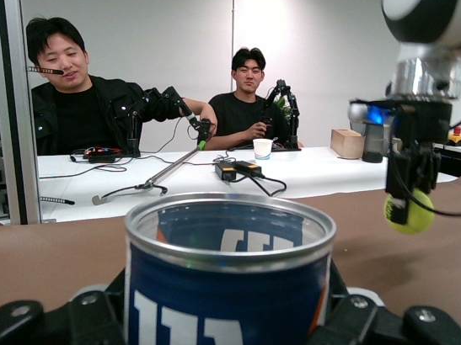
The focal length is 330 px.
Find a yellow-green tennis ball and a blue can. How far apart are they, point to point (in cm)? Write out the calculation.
Yellow-green tennis ball: at (420, 218), depth ~ 39.7 cm
Blue can: at (227, 270), depth ~ 9.3 cm
Difference in the image plane ~ 21.4 cm
Depth difference = 39.7 - 9.3 = 30.4 cm
Straight-line distance = sqrt(difference in the image plane**2 + depth difference**2) = sqrt(21.4**2 + 30.4**2) = 37.2 cm
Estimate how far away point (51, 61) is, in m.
1.320
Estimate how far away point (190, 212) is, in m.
0.151
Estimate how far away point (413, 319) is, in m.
0.102
